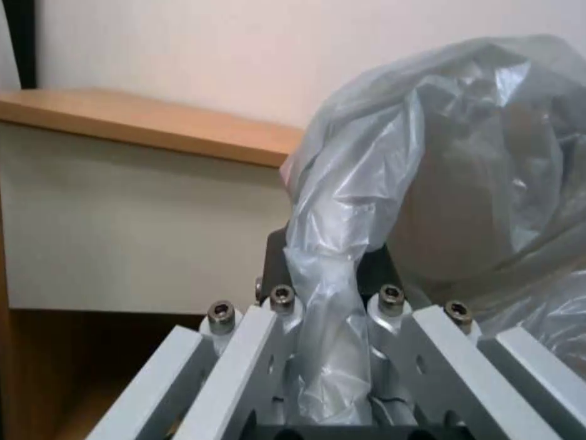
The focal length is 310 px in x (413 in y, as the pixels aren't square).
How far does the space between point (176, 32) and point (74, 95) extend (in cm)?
23.2

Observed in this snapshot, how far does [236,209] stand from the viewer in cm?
34.1

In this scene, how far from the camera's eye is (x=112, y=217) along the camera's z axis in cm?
31.0

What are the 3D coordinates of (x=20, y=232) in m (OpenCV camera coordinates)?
(-0.266, 0.009, 0.293)

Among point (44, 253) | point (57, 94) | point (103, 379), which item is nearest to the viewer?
point (44, 253)

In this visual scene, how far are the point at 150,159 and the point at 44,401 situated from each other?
0.310 meters

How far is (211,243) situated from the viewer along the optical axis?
343mm

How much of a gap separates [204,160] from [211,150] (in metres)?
0.019

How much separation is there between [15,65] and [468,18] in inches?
35.12

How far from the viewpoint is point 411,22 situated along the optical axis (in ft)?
2.220

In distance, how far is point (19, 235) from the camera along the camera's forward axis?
0.293 metres

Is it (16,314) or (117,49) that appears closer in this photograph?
(16,314)

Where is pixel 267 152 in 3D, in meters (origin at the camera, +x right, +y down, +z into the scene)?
(-0.026, -0.052, 0.318)

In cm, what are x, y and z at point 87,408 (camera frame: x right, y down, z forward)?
(-33.0, 22.7, 48.4)

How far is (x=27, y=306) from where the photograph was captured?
1.017 ft

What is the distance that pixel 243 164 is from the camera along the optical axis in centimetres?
32.8

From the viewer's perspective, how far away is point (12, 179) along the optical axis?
281 mm

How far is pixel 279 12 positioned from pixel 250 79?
113mm

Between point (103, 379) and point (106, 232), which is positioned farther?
point (103, 379)

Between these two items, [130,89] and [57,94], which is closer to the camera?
[57,94]

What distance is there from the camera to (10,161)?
0.277 metres

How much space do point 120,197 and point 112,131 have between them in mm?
54

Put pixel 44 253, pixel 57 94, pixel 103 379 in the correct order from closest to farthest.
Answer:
pixel 44 253
pixel 57 94
pixel 103 379
